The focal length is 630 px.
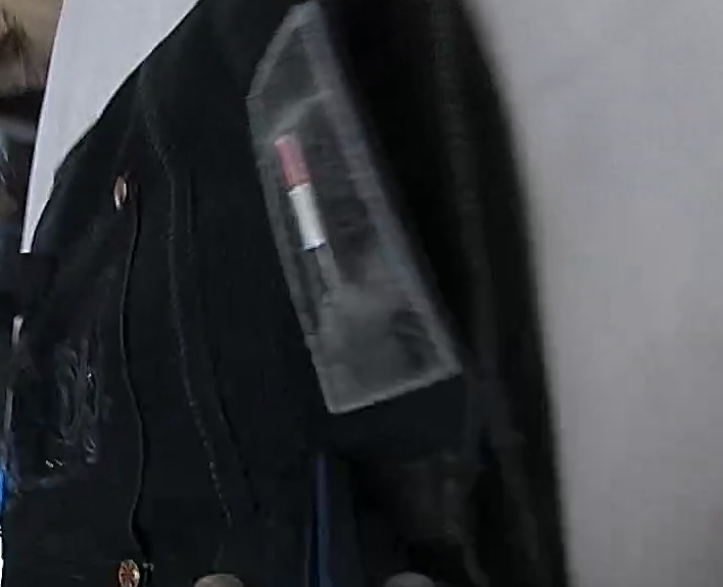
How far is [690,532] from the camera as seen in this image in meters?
0.088

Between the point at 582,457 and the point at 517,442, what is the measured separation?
0.013m

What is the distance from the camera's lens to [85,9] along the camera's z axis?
21.67 inches

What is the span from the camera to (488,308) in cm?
11.8

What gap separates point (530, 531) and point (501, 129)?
0.275 ft

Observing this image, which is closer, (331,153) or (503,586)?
(503,586)

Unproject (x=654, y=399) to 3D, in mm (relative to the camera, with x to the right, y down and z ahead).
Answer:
(51, 18, 99)

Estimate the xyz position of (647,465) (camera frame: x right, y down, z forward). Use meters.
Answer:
(0.050, 0.029, 0.097)

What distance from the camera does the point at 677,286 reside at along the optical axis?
9.9 cm

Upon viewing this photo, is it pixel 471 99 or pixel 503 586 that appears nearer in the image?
pixel 503 586

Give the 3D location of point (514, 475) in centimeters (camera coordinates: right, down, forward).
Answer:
(2.8, 3.3, 11.0)

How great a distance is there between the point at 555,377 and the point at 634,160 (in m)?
0.044

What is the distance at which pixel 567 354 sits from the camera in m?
0.114

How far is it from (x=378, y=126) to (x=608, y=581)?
0.104m

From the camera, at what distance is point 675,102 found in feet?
0.334

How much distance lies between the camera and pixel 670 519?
92 mm

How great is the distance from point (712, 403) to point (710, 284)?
20 millimetres

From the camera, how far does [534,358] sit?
0.118 meters

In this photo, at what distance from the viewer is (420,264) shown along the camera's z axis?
12.3 cm

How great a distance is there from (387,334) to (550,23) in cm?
7.7
